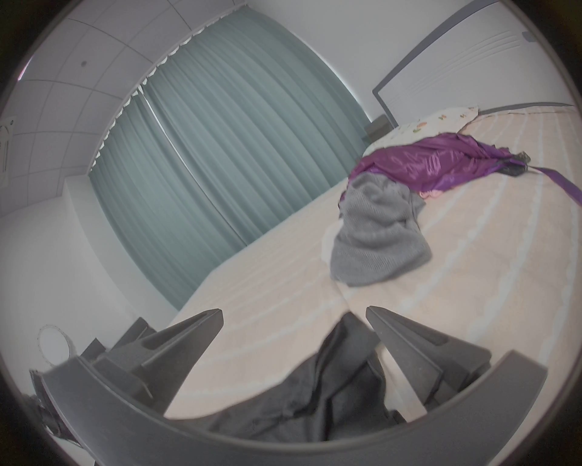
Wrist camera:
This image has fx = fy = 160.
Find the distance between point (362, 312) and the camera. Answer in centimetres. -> 17
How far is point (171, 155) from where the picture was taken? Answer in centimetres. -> 127
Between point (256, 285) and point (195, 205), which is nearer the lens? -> point (256, 285)
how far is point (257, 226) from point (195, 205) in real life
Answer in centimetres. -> 67
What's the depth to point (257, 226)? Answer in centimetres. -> 150
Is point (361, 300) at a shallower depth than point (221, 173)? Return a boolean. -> true
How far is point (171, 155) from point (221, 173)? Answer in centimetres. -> 63
